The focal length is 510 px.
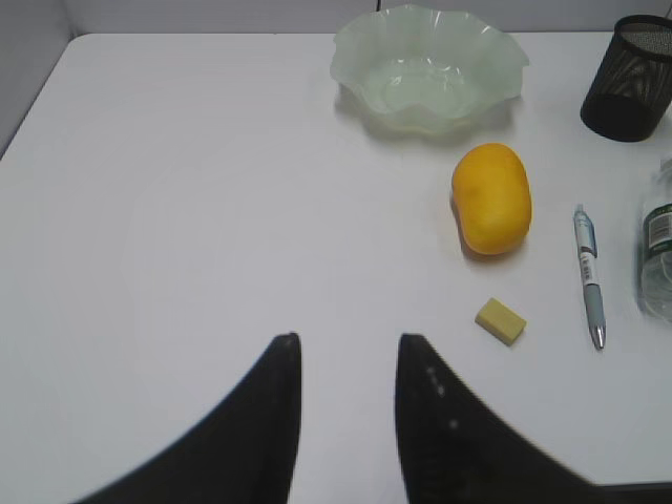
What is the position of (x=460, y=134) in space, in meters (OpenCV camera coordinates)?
(0.133, -0.106, 0.555)

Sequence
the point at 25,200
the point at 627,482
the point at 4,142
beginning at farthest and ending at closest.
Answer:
the point at 4,142
the point at 25,200
the point at 627,482

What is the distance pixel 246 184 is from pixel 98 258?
147mm

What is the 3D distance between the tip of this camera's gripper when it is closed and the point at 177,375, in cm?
28.5

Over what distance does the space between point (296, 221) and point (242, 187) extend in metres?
0.070

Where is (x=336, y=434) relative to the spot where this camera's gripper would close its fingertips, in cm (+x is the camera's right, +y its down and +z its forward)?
(-0.3, 9.8, 22.5)

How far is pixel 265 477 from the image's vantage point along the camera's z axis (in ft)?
0.249

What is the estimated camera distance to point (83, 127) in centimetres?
55.3

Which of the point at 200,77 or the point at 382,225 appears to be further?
the point at 200,77

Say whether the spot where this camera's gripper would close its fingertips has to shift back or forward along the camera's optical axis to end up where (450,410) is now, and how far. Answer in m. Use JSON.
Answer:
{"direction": "back", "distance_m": 0.035}

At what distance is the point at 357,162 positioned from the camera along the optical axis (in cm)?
52.4

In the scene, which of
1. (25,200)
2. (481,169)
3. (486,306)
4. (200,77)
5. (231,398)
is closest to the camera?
(231,398)

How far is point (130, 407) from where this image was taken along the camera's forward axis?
356 mm

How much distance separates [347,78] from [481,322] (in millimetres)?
296

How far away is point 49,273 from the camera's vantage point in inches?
16.87

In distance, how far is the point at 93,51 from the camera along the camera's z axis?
651mm

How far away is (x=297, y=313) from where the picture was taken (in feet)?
1.332

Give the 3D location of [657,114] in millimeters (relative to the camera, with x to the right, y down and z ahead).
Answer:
(326, -121, 529)

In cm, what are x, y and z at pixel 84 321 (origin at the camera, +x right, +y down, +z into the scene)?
(-19.3, 6.8, 39.9)

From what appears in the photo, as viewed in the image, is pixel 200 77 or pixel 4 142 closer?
pixel 4 142

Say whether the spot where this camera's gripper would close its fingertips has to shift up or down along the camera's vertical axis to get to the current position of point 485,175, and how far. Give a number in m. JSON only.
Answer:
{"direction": "up", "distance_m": 0.084}

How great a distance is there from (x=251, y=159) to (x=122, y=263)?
0.164 metres

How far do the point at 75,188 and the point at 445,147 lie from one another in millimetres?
368

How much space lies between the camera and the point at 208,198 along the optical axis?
0.488m

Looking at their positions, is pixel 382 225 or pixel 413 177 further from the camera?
pixel 413 177

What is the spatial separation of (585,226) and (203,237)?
1.108ft

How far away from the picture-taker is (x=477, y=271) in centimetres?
43.5
